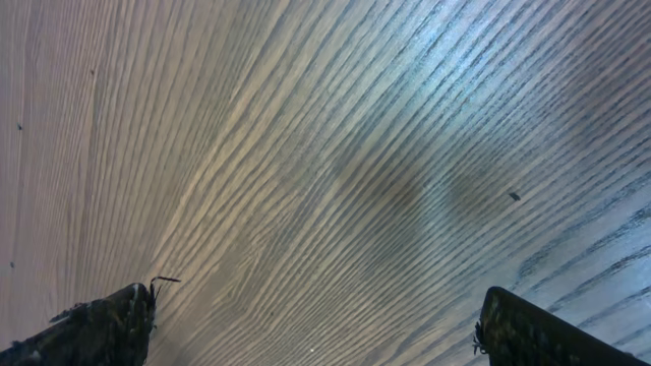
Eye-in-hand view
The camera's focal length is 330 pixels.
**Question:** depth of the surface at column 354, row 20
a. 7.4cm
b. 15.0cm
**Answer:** b. 15.0cm

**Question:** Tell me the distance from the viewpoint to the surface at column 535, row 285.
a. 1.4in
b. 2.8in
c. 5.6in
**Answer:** c. 5.6in

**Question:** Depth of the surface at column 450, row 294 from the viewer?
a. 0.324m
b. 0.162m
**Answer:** b. 0.162m

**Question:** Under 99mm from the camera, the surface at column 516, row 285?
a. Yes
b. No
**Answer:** b. No

